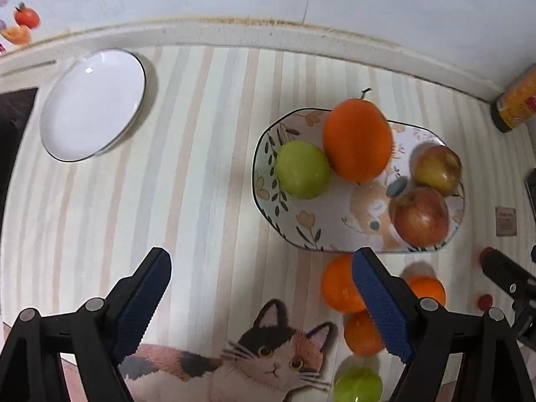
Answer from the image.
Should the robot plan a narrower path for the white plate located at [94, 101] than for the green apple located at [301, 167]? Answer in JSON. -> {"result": "no"}
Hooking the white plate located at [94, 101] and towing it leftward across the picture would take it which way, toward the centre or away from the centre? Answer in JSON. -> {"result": "away from the centre"}
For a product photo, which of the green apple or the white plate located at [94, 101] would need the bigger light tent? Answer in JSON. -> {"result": "the white plate"}
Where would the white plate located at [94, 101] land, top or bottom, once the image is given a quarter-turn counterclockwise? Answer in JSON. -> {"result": "bottom"}
